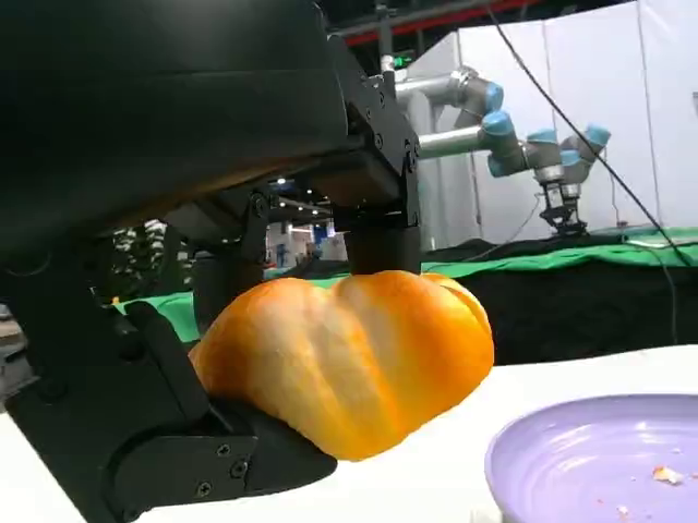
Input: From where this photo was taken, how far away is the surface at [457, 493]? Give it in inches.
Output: 9.3 in, roughly.
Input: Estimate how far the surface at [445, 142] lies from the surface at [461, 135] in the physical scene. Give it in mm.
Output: Estimated: 51 mm.
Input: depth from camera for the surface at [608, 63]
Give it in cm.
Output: Depth: 175.6 cm.
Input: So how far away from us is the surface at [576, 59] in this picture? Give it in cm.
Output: About 178.5 cm.
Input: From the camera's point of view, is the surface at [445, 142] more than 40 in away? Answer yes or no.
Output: yes
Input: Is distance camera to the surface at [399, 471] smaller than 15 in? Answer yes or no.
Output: yes
